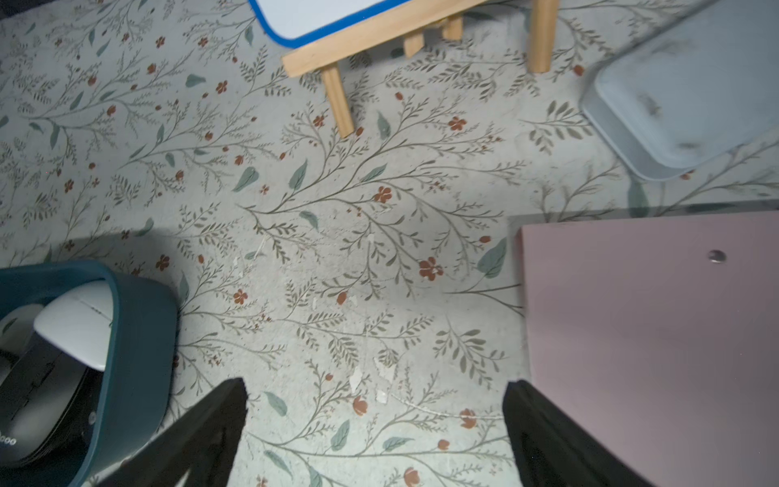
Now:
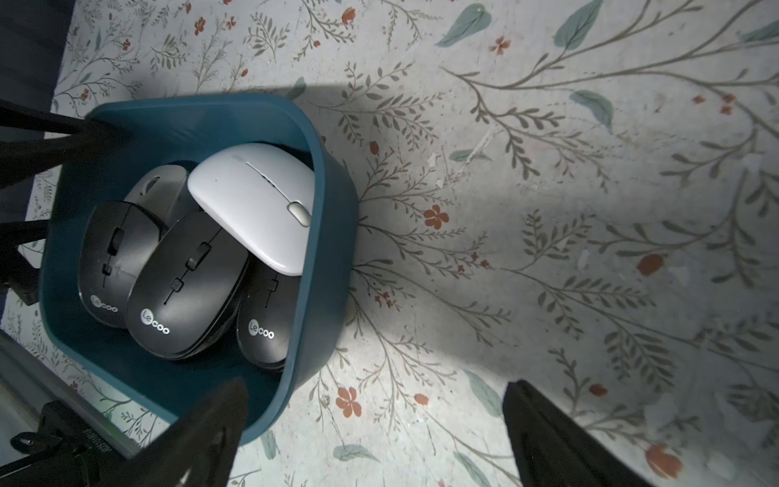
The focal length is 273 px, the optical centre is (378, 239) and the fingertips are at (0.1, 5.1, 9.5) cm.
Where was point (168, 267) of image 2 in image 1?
[16, 390]
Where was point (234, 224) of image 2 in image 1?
[68, 346]
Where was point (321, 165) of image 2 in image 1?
[117, 296]
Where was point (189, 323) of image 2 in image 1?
[35, 430]
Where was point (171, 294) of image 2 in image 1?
[18, 410]
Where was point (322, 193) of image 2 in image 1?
[117, 313]
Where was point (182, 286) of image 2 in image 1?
[28, 401]
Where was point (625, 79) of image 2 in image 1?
[321, 203]
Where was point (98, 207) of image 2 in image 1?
out of view
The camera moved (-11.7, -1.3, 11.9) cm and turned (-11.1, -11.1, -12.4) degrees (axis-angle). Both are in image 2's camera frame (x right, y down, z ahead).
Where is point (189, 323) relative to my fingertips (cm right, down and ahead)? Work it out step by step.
In image 1: (35, 430)
Lens distortion: small, but non-square pixels can throw off triangulation
Depth ≈ 16.3 cm
Right of the camera ≈ -11.3 cm
Down from the camera ≈ 4.7 cm
From the fingertips = (right, down, depth) − fingertips = (-11.3, 4.7, 16.3) − (0.1, 5.1, 9.5) = (-11.4, -0.4, 6.8) cm
If I closed now, would that point be between the fingertips? no
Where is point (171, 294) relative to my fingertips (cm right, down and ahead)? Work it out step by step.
In image 1: (18, 410)
Lens distortion: small, but non-square pixels can throw off triangulation
Depth ≈ 16.8 cm
Right of the camera ≈ -12.7 cm
Down from the camera ≈ 3.2 cm
From the fingertips = (right, down, depth) − fingertips = (-12.7, 3.2, 16.8) − (0.1, 5.1, 9.5) = (-12.8, -1.9, 7.3) cm
If I closed now, would that point be between the fingertips? no
